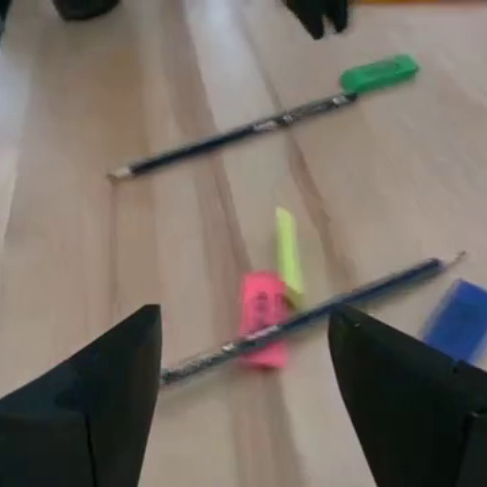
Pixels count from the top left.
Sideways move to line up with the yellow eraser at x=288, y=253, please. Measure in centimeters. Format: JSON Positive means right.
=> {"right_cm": 3.0}
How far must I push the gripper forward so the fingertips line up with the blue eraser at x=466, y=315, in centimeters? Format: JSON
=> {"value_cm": 7.1}
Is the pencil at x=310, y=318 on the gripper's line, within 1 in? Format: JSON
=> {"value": false}
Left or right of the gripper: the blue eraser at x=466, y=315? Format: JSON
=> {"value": "right"}
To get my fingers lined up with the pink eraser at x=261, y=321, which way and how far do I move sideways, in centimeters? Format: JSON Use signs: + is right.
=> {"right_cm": 1.6}
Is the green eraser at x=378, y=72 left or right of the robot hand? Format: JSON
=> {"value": "right"}
